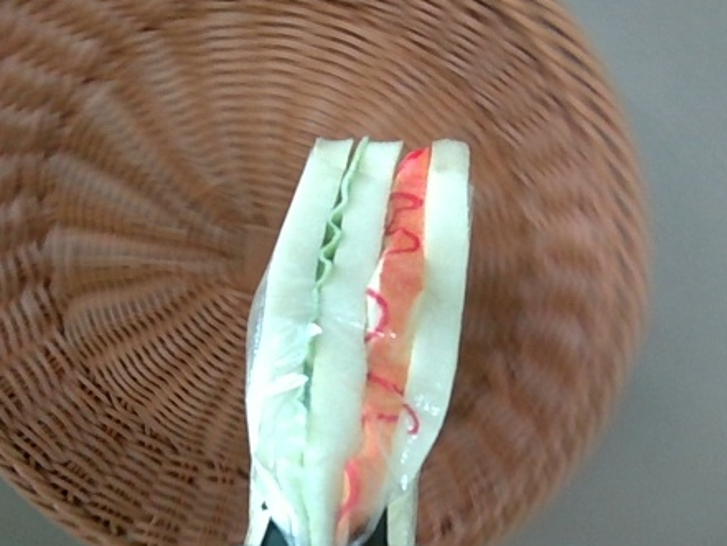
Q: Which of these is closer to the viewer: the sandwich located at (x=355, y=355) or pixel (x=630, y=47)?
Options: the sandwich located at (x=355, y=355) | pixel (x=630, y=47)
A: the sandwich located at (x=355, y=355)
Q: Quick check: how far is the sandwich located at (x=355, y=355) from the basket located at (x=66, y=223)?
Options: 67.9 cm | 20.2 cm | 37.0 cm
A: 20.2 cm
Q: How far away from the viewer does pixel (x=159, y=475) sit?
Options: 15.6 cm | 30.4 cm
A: 30.4 cm
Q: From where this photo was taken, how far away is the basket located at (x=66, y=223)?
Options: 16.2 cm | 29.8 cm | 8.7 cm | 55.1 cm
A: 29.8 cm
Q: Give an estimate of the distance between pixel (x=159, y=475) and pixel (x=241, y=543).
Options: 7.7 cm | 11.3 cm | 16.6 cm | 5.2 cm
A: 5.2 cm
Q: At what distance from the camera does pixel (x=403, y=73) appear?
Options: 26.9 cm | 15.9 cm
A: 26.9 cm
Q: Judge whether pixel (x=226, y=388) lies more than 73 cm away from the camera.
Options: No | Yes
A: No
